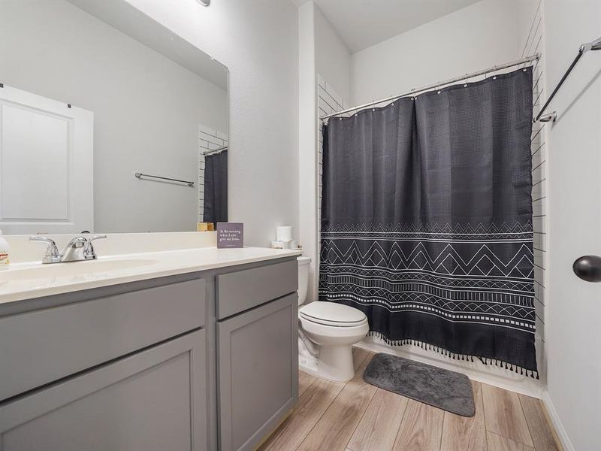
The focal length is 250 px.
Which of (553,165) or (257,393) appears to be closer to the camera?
(257,393)

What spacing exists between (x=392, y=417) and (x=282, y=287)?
2.94 ft

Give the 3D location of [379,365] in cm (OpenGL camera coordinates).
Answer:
(54, -96, -175)

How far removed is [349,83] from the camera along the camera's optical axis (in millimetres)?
2660

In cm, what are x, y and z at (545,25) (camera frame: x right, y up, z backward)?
(124, 101, -129)

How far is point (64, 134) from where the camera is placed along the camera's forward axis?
3.20 feet

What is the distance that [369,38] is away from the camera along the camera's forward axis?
8.07 ft

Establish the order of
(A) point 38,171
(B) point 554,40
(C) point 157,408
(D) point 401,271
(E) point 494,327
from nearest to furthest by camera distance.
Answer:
(C) point 157,408 < (A) point 38,171 < (B) point 554,40 < (E) point 494,327 < (D) point 401,271

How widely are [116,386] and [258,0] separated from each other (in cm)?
224

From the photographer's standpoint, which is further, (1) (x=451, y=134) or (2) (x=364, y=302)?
(2) (x=364, y=302)

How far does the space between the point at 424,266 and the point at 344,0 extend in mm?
2149

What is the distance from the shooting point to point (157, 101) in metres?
1.26

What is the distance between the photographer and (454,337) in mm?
1569

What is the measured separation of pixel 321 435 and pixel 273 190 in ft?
4.71

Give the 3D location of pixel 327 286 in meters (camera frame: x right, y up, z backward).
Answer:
(0.22, -0.50, -2.08)

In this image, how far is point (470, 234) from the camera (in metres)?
1.54

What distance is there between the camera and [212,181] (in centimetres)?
147

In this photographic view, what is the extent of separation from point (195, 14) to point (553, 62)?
1802 millimetres

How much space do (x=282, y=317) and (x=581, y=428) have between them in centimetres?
119

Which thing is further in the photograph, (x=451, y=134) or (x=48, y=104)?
(x=451, y=134)

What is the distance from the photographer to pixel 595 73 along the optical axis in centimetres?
82

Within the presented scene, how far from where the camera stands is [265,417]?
1080 mm

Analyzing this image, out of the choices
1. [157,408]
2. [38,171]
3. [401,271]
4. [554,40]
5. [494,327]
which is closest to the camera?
[157,408]
